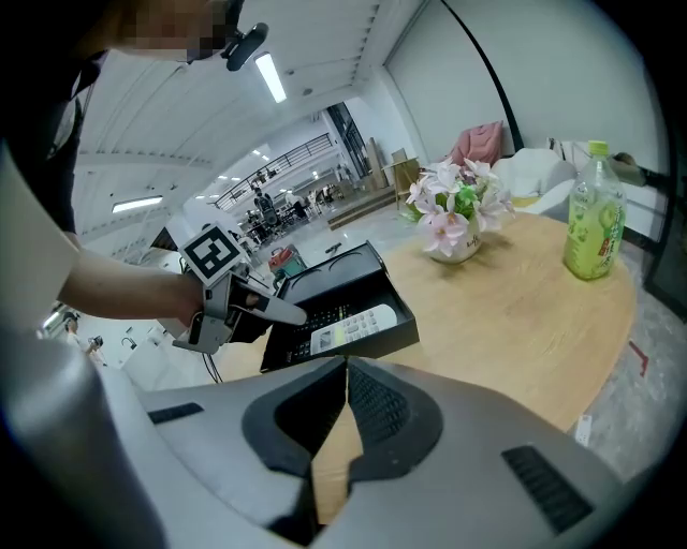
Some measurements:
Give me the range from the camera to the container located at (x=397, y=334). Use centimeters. Roughly 19.2 cm
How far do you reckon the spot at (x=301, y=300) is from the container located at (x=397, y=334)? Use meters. Roughly 0.192 m
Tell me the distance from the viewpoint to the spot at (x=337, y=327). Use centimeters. Roughly 23.4 cm
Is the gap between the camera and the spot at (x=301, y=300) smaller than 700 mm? Yes
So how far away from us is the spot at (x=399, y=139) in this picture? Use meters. Roughly 2.455 m
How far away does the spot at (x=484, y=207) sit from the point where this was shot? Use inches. Roughly 7.6 in
